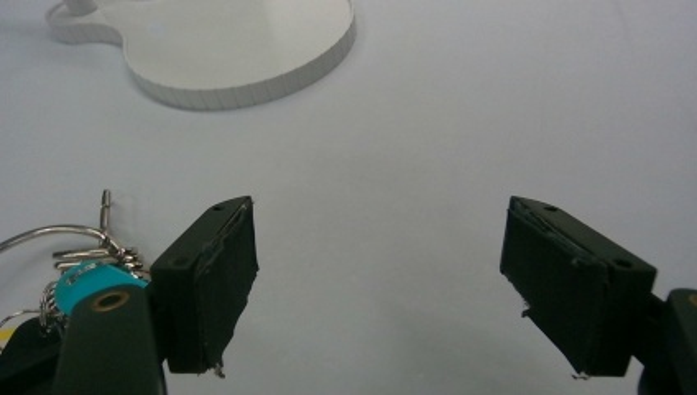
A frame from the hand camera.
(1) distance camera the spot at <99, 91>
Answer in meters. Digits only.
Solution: 0.245
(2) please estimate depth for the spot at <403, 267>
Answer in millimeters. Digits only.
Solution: 154
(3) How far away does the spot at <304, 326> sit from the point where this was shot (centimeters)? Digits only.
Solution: 14.3
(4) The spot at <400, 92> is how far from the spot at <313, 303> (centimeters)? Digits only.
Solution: 13.8
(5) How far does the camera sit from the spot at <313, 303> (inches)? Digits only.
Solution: 5.8
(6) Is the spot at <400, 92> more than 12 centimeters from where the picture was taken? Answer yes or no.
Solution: yes
